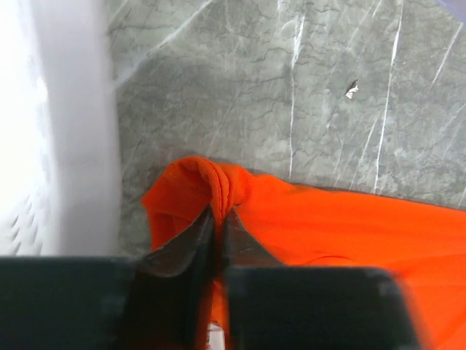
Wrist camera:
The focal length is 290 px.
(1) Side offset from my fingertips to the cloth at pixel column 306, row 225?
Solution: 60 millimeters right.
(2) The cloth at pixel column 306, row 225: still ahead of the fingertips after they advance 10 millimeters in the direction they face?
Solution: Yep.
